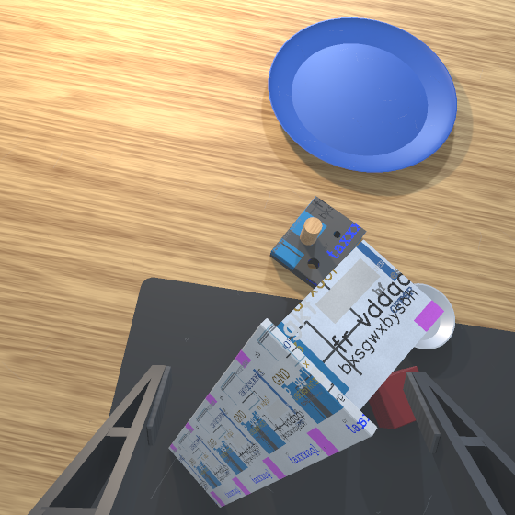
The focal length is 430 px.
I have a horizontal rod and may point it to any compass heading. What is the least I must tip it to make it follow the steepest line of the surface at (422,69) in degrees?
21 degrees.

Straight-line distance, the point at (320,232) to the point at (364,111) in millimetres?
175 mm.

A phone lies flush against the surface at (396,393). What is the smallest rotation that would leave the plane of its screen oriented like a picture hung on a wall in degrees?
90 degrees.

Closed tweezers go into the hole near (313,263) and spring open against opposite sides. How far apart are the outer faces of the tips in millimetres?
12 mm.

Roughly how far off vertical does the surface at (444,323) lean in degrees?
40 degrees.

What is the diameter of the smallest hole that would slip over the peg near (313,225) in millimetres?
17 mm.

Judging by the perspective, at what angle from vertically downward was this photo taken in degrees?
20 degrees.

